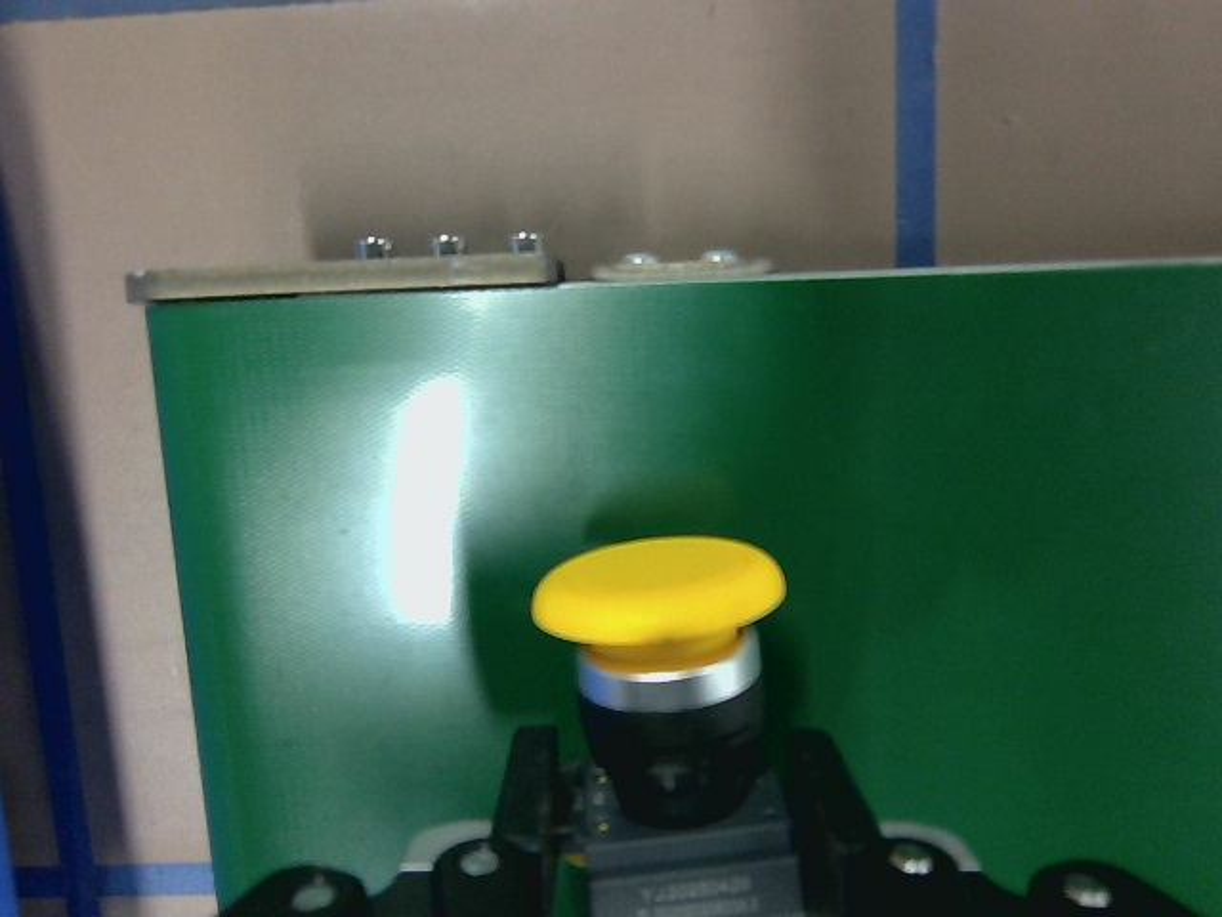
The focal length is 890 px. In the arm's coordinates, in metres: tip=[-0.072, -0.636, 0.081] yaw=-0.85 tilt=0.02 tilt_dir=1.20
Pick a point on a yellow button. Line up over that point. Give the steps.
Yellow button: pixel (655, 602)
Going straight down, the gripper lands at: (684, 779)
Offset right in the picture ≈ -0.005 m
Offset up in the picture ≈ 0.037 m
Picture right, in the arm's axes = (cos(yaw), sin(yaw)) = (cos(-0.85), sin(-0.85)) = (0.660, -0.751)
Picture up, in the arm's axes = (-sin(yaw), cos(yaw)) = (0.751, 0.660)
Move = offset right * picture right + offset up * picture up = -0.005 * (0.660, -0.751) + 0.037 * (0.751, 0.660) = (0.024, 0.028) m
New position = tip + move = (-0.072, -0.636) + (0.024, 0.028) = (-0.048, -0.608) m
Length of the move = sqrt(0.024^2 + 0.028^2) = 0.037 m
Lined up to begin with (within 0.02 m)? 0.037 >= 0.02, so no
